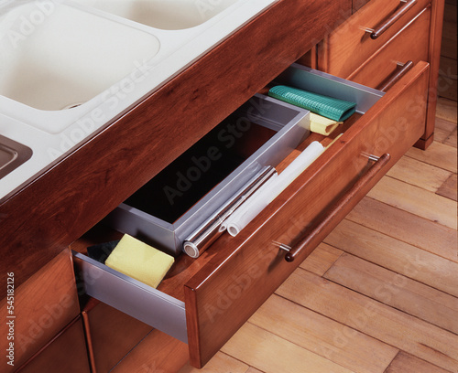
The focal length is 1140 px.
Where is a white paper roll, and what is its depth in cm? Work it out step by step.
Location: (272, 189)
Endpoints: (227, 230), (321, 144)
Size in pixels = √((321 − 227)² + (230 − 144)²) = 127 px
Real size ≈ 25.1 cm
Depth = focal length × real size ÷ size in pixels = 1140 × 25.1 ÷ 127 = 225.3 cm
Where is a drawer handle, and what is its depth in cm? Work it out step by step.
Location: (336, 209)
Endpoints: (287, 261), (389, 155)
Size in pixels = √((389 − 287)² + (261 − 155)²) = 147 px
Real size ≈ 30.1 cm
Depth = focal length × real size ÷ size in pixels = 1140 × 30.1 ÷ 147 = 233.4 cm
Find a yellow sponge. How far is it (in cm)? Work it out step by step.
Location: (139, 261)
Endpoints: (112, 251), (168, 271)
Size in pixels = √((168 − 112)² + (271 − 251)²) = 59 px
Real size ≈ 11.1 cm
Depth = focal length × real size ÷ size in pixels = 1140 × 11.1 ÷ 59 = 214.5 cm
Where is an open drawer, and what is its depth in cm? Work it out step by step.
Location: (278, 227)
Endpoints: (149, 323), (427, 84)
Size in pixels = √((427 − 149)² + (323 − 84)²) = 367 px
Real size ≈ 70.3 cm
Depth = focal length × real size ÷ size in pixels = 1140 × 70.3 ÷ 367 = 218.4 cm
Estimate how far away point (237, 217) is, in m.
2.182
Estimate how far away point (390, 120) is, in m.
2.398
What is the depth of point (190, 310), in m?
2.008
